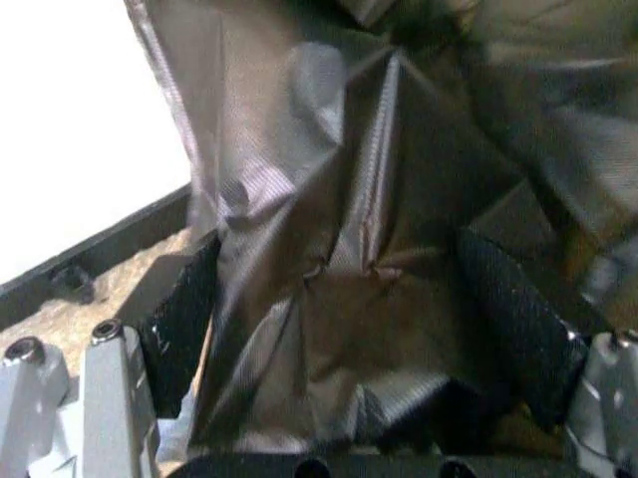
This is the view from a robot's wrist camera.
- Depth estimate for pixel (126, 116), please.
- 309 mm.
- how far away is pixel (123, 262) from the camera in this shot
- 417 mm.
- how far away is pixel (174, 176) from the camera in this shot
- 379 mm.
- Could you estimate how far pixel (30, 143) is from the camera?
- 288 mm.
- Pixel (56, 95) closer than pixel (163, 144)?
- Yes.
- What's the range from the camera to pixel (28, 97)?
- 265 mm.
